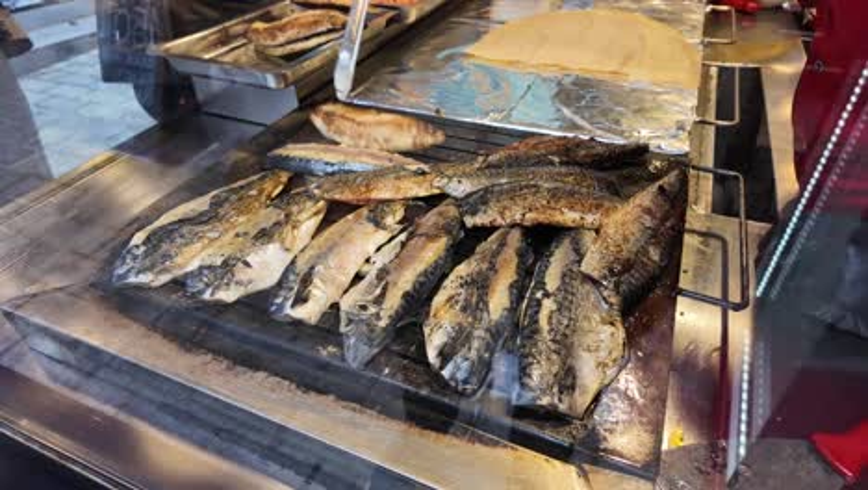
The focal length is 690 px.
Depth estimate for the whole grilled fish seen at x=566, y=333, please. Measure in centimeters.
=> Approximately 77.2 centimeters
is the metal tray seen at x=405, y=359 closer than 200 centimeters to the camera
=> Yes
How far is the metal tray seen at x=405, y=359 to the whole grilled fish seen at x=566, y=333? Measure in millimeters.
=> Approximately 184 millimeters
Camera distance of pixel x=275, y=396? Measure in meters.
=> Approximately 0.776 meters
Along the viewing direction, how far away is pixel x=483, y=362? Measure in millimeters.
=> Approximately 757 millimeters
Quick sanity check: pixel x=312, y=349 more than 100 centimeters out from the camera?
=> No
